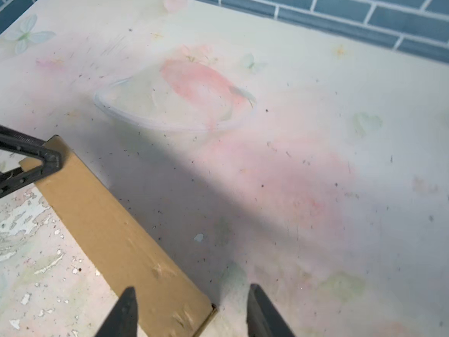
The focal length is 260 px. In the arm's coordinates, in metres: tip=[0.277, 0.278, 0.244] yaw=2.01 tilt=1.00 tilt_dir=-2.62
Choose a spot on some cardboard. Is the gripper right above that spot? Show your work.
Cardboard: at (132, 261)
Spot straight below the gripper: (203, 304)
Error right in the picture ≈ -0.051 m
Error up in the picture ≈ 0.026 m
Picture right, in the arm's axes = (cos(yaw), sin(yaw)) = (cos(2.01), sin(2.01)) = (-0.425, 0.905)
Picture up, in the arm's axes = (-sin(yaw), cos(yaw)) = (-0.905, -0.425)
Move = error right × picture right + error up × picture up = -0.051 × (-0.425, 0.905) + 0.026 × (-0.905, -0.425) = (-0.002, -0.057) m
Goal = tip + move = (0.277, 0.278) + (-0.002, -0.057) = (0.275, 0.221) m
Length of the move = √((-0.002)² + (-0.057)²) = 0.057 m
Lined up (within 0.02 m)? 0.057 ≥ 0.02, so no
